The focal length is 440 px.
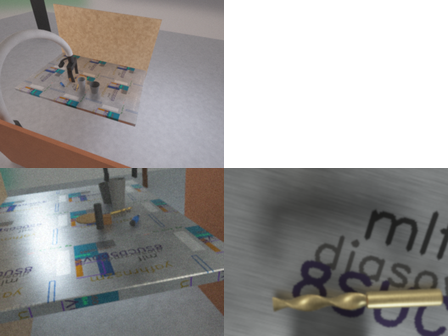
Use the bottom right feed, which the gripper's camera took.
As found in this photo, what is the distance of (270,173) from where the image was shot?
0.22m

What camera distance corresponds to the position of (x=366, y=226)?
0.760 feet

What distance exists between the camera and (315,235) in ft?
0.76

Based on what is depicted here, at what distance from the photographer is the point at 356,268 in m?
0.24
